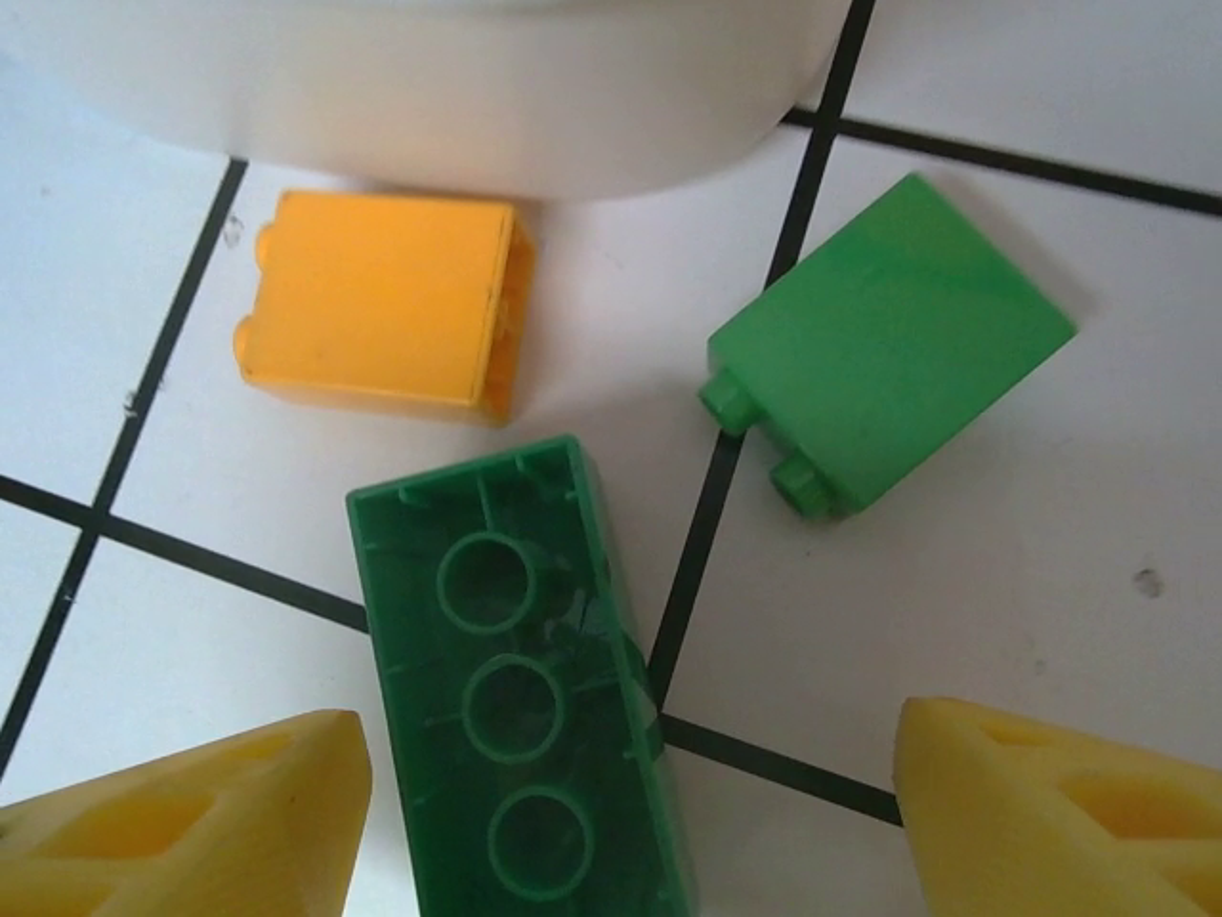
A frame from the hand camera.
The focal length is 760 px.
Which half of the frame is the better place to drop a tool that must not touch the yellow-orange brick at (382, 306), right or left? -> right
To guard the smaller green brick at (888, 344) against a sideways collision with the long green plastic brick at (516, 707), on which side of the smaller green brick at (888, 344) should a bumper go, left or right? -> left
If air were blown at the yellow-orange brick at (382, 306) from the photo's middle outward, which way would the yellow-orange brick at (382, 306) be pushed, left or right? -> left
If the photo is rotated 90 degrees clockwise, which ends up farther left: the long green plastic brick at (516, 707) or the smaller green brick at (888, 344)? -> the long green plastic brick
